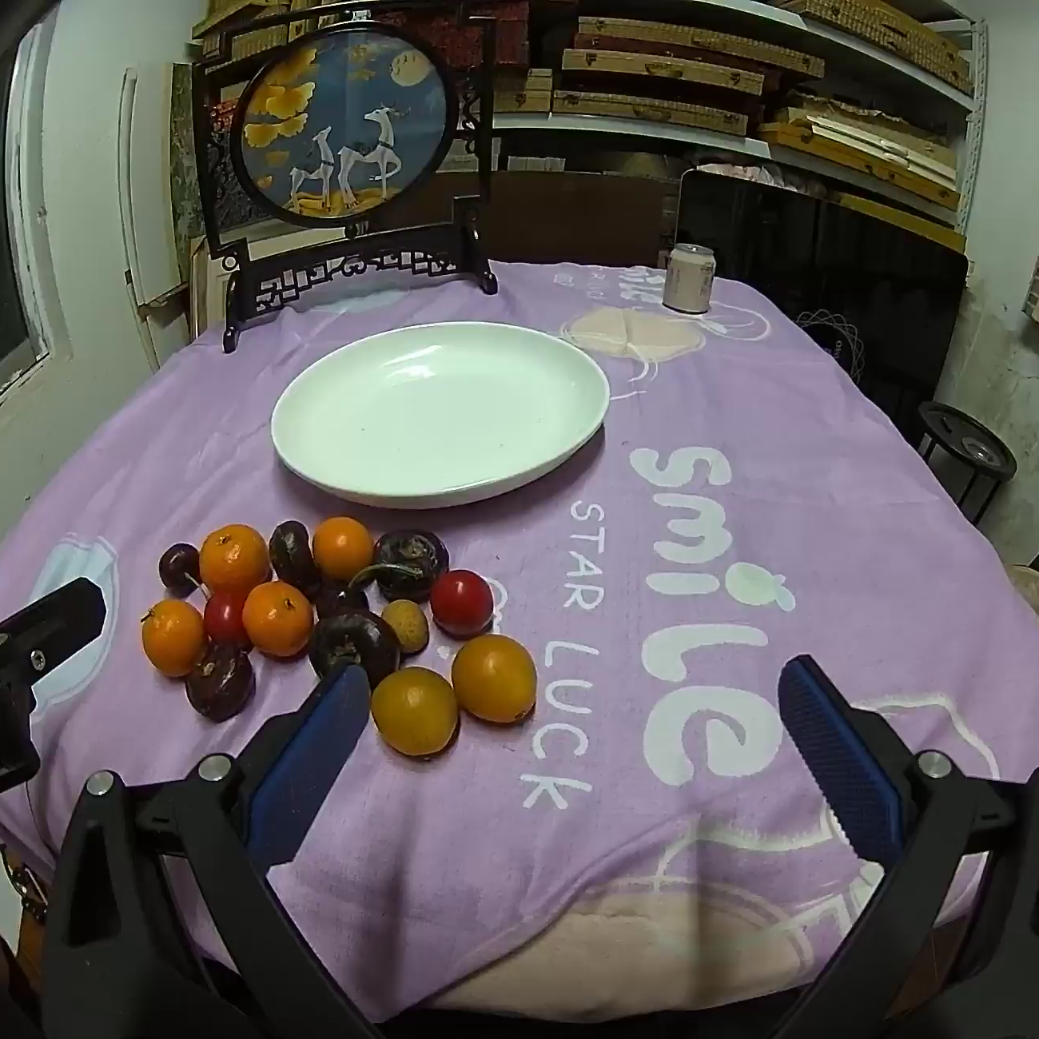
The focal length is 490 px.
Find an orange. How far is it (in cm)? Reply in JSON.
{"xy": [494, 678], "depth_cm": 18.8}
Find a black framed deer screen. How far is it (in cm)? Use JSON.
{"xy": [344, 137], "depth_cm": 43.3}
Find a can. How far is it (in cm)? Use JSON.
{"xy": [690, 276], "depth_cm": 57.7}
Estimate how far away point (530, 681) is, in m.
0.193
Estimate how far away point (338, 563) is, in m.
0.231
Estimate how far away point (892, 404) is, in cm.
135.0
